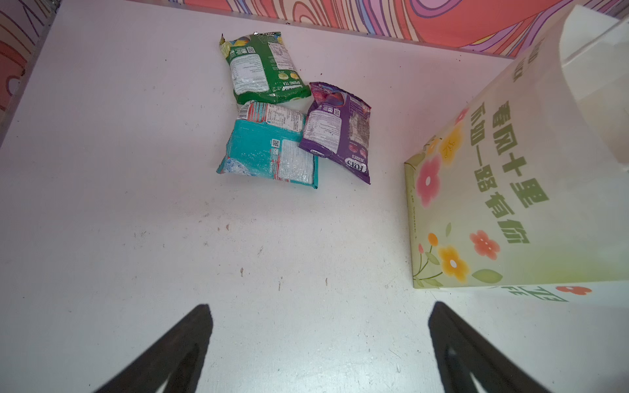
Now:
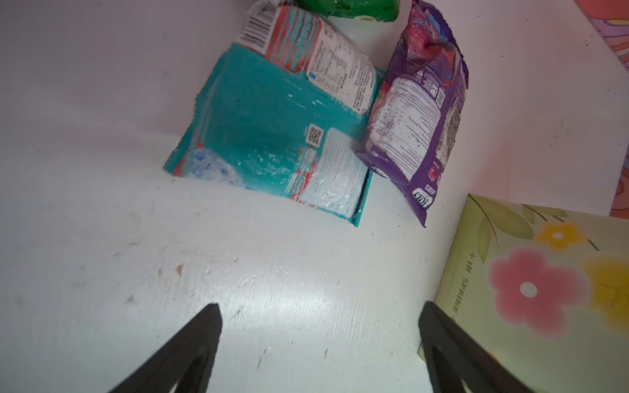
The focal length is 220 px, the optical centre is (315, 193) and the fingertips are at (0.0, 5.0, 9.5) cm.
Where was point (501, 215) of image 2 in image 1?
[416, 159]
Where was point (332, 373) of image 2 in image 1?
[336, 299]
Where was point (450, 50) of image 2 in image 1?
[336, 93]
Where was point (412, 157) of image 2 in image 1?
[331, 140]
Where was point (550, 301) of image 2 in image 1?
[434, 177]
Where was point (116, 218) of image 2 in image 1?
[198, 204]
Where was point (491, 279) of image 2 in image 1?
[418, 191]
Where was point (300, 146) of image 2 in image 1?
[269, 148]
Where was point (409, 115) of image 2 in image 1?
[320, 123]
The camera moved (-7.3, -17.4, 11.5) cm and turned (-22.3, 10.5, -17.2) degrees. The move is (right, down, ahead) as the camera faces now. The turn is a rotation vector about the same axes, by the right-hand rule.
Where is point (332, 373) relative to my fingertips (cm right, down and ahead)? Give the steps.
In image 1: (336, 299)
Lens distortion: small
Corrected for the turn = (336, 299) rotated by (22.3, -10.5, 17.2) degrees = (278, 203)
Shift in y = 203 - 373 = -170 px
Pixels from centre = 203 - 193 = 10 px
Depth = (focal length × move down - pixels from centre × move ahead) / shift = (220 × (-17.4) - 10 × 11.5) / (-170) = (-3828 - 115) / (-170) = -3943 / (-170) = 23.2 cm
Right of the camera ≈ 1.7 cm
Down from the camera ≈ 17.9 cm
Offset = (right, down, depth) - fingertips = (1.7, 17.9, 23.2) - (0.0, 5.0, 9.5) = (1.7, 12.9, 13.7) cm
Is that point where the fingertips would close? no
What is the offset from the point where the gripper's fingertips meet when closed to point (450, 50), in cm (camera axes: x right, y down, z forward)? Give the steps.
In image 1: (336, 93)
Lens distortion: small
Corrected for the turn = (336, 93) rotated by (22.3, -10.5, 17.2) degrees = (348, -27)
Shift in x = 348 - 450 = -102 px
Pixels from centre = 348 - 315 = 33 px
Depth = (focal length × move right - pixels from centre × move ahead) / shift = (220 × (-7.3) - 33 × 11.5) / (-102) = (-1606 - 379.5) / (-102) = -1985.5 / (-102) = 19.5 cm
Right of the camera ≈ 12.0 cm
Down from the camera ≈ -11.8 cm
Offset = (right, down, depth) - fingertips = (12.0, -11.8, 19.5) - (0.0, 5.0, 9.5) = (12.0, -16.8, 10.0) cm
Is that point where the fingertips would close? no
